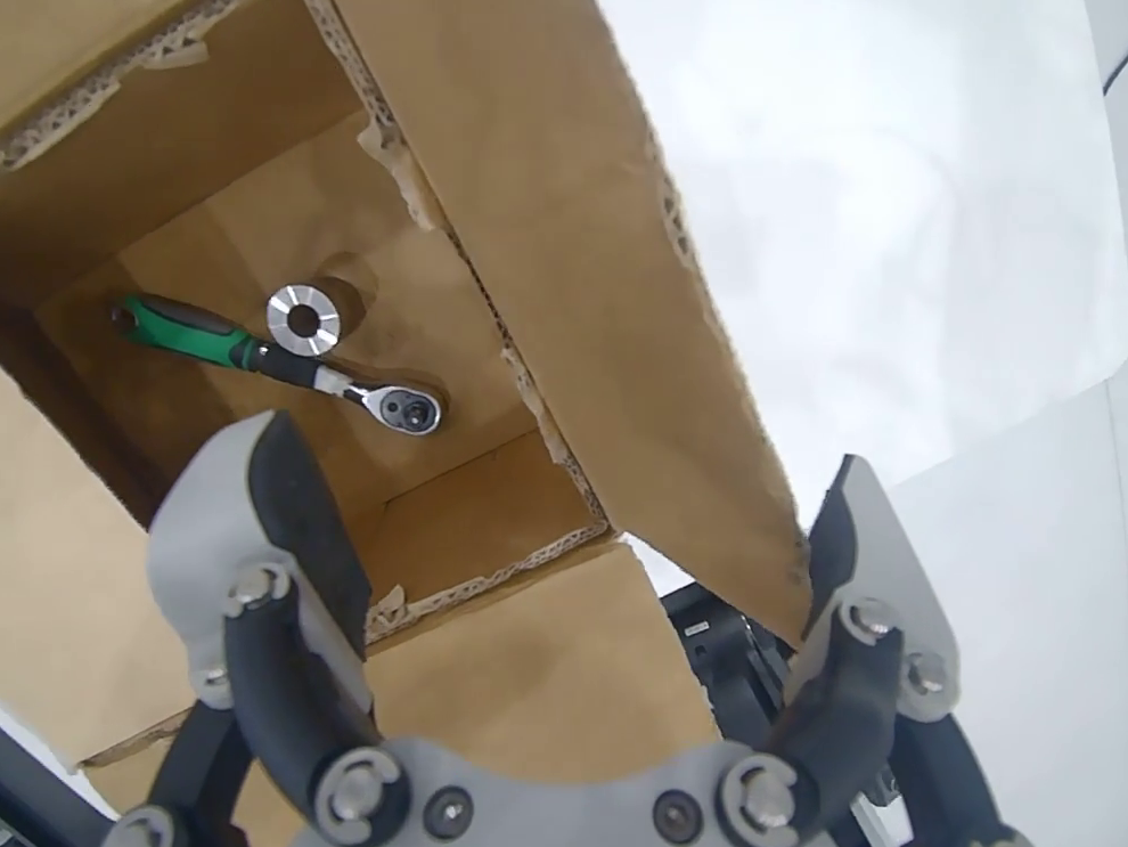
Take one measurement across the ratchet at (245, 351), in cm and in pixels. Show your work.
Actual size ≈ 21.2 cm
Edges: (112, 307), (441, 417)
Size in pixels = √((441 - 112)² + (417 - 307)²) = 347 px
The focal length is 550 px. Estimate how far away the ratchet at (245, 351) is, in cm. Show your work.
Depth = focal length × actual size / size in pixels = 550 × 21.2 / 347 = 33.6 cm
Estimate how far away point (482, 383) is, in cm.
36.5
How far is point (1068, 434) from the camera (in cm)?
111.8
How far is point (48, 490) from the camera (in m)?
0.219
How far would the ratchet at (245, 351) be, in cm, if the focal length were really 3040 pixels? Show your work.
Depth = focal length × actual size / size in pixels = 3040 × 21.2 / 347 = 185.7 cm
